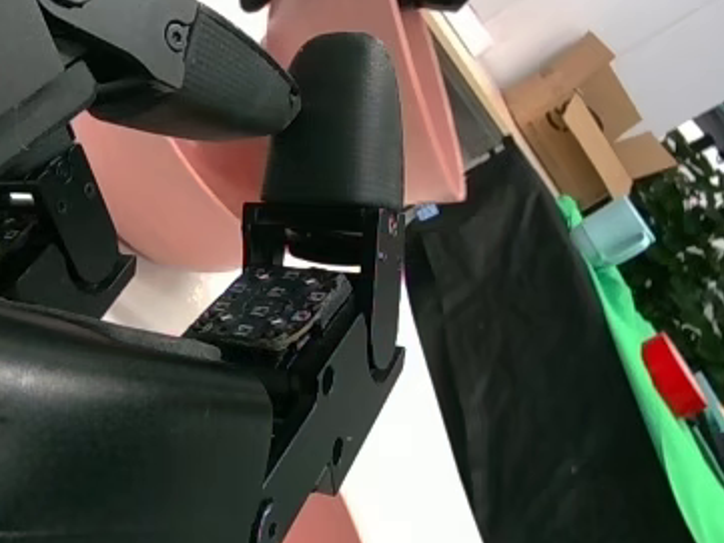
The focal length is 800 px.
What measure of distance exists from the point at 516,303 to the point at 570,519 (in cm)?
27.9

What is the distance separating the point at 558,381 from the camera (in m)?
0.972

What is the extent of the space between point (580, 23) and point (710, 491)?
167.2cm

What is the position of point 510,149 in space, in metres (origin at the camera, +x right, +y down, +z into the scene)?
(0.217, -0.182, 1.185)

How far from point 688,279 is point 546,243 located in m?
2.957

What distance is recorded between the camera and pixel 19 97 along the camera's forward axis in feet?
0.258

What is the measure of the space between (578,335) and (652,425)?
145 millimetres

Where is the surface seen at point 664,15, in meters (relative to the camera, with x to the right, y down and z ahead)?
(0.858, -0.731, 2.271)

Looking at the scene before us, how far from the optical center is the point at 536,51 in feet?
7.490

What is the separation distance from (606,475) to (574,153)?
141.5 centimetres

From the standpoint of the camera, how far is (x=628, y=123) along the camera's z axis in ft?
7.685

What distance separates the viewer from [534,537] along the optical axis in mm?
895

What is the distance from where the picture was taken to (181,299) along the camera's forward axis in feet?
1.138

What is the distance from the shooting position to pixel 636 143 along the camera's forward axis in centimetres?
236.9

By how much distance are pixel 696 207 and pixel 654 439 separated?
3248 mm

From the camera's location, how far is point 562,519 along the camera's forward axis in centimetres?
89.1

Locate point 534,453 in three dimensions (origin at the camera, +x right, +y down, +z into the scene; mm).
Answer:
(194, 206, 943)

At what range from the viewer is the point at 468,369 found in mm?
1037
